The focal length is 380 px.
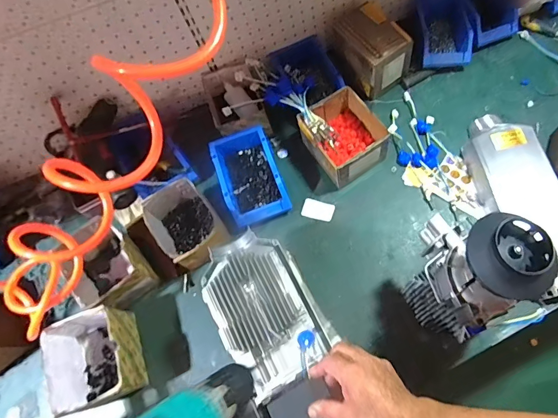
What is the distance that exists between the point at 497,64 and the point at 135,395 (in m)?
1.044

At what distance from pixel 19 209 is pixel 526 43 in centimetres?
120.2

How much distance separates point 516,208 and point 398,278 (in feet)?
0.866

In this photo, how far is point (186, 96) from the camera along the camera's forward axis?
0.893m

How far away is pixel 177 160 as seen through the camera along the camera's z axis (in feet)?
2.740

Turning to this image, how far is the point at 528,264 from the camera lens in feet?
1.338

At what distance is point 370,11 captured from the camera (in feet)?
2.609

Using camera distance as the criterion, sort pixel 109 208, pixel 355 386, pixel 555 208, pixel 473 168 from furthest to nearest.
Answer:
pixel 473 168
pixel 555 208
pixel 109 208
pixel 355 386

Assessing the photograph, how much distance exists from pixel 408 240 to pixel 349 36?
45.0cm

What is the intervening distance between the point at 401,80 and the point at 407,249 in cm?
41.0

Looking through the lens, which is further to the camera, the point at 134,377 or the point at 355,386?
the point at 134,377

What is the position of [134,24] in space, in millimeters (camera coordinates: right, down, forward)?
(-244, -322, 714)

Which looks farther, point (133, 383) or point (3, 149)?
point (3, 149)

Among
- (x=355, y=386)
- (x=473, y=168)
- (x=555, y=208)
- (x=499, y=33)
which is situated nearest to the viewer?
(x=355, y=386)

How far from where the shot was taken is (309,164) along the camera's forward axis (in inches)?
33.90

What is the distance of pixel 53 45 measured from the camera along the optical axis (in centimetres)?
70.4

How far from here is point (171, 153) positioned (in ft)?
2.729

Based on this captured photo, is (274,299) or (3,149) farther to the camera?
(3,149)

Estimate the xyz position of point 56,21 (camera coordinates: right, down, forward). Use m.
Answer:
(-0.344, -0.299, 0.674)

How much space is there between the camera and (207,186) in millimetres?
868

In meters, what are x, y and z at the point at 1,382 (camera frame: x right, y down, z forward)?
(-0.493, 0.315, 0.815)

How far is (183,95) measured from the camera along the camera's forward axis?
2.920 ft

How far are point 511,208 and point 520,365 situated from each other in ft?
3.063
